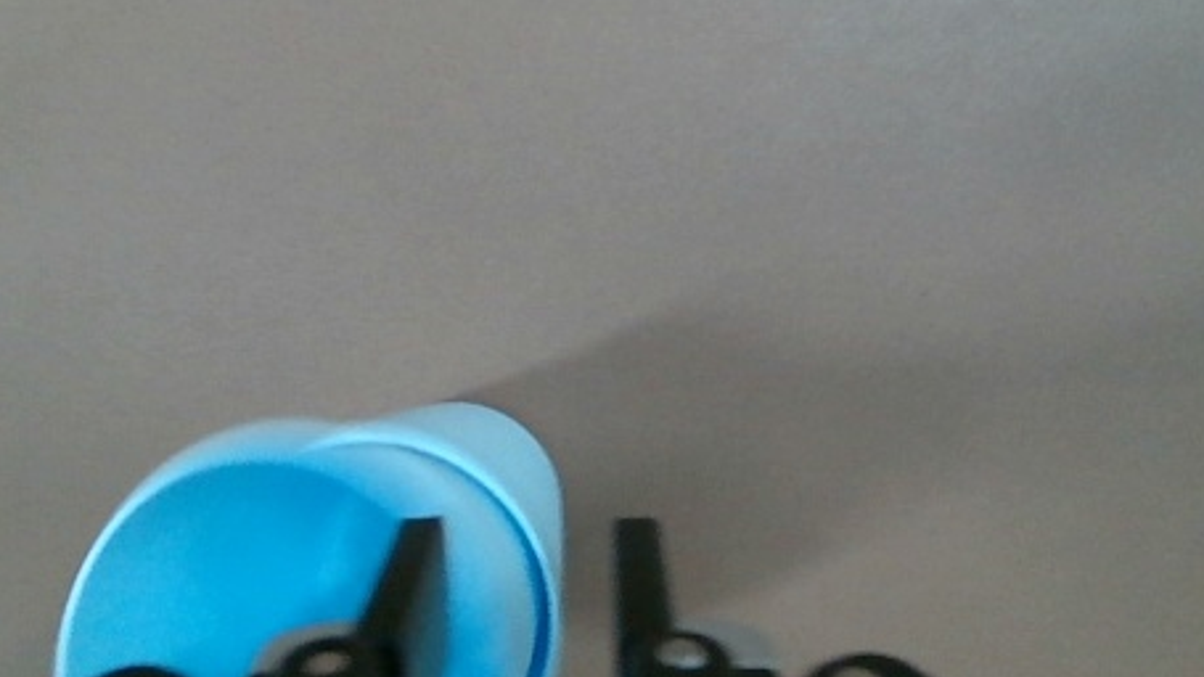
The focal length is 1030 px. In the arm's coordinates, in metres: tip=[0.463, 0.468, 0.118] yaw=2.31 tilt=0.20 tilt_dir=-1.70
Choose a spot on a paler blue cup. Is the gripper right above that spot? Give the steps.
Paler blue cup: at (252, 540)
Spot straight below the gripper: (548, 533)
Offset right in the image ≈ -0.048 m
Offset up in the image ≈ 0.002 m
Image right, in the arm's axes = (cos(yaw), sin(yaw)) = (cos(2.31), sin(2.31)) = (-0.674, 0.739)
Image up, in the arm's axes = (-sin(yaw), cos(yaw)) = (-0.739, -0.674)
Move = offset right · image right + offset up · image up = -0.048 · (-0.674, 0.739) + 0.002 · (-0.739, -0.674) = (0.031, -0.037) m
Target = tip + move = (0.463, 0.468) + (0.031, -0.037) = (0.494, 0.431) m
Distance to move = √(0.031² + (-0.037)²) = 0.048 m
Lined up (within 0.02 m)? 0.048 ≥ 0.02, so no
